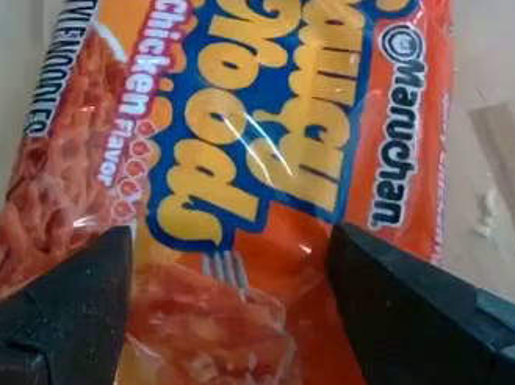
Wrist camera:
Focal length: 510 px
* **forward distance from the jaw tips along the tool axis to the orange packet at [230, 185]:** 1.0 cm
